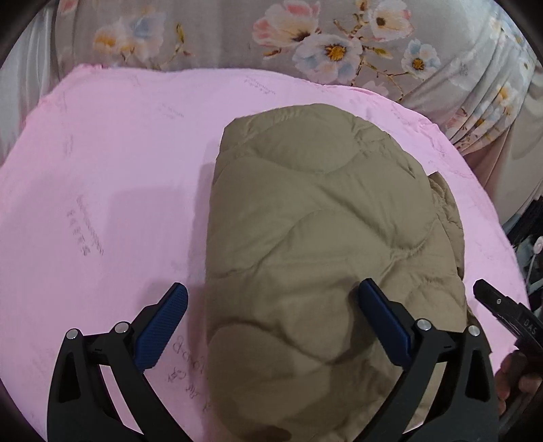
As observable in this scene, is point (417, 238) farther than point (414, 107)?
No

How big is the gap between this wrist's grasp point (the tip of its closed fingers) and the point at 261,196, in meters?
0.05

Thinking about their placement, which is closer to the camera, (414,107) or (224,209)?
(224,209)

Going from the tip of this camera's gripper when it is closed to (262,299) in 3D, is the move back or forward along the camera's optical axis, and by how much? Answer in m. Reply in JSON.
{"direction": "back", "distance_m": 0.032}

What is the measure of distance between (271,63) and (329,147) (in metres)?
0.55

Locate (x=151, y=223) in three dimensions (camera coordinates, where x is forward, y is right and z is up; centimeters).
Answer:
(18.9, -12.3, -0.3)

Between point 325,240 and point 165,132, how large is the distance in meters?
0.32

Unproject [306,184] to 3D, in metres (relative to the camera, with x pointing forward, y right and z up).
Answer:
(0.139, 0.024, 0.024)

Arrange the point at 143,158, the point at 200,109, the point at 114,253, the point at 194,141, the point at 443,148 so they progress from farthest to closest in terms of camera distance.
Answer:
the point at 443,148, the point at 200,109, the point at 194,141, the point at 143,158, the point at 114,253

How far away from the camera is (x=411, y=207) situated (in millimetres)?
144

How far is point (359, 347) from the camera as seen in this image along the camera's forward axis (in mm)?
87

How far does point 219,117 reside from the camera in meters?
0.35

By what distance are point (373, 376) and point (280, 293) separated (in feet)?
0.23

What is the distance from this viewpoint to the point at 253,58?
1.607 ft

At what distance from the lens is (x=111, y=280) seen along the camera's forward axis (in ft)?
0.47

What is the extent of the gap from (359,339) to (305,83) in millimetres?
638

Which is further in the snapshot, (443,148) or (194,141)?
(443,148)

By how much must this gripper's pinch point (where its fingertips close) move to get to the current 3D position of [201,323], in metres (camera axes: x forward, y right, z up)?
(0.019, -0.057, -0.049)

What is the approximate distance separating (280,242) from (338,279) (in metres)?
0.04

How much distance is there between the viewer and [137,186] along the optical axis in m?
0.21

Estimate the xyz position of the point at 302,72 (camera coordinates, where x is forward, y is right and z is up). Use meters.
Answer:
(0.542, 0.100, 0.471)

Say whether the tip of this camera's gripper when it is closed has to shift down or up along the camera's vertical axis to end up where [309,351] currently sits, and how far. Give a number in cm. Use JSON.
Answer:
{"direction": "down", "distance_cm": 2.8}

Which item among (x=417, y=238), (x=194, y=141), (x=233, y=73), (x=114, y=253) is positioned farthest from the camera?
(x=233, y=73)

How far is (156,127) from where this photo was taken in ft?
1.01

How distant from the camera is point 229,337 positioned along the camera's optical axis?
9.4cm

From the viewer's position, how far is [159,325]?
74 mm

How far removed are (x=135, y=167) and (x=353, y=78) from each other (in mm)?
691
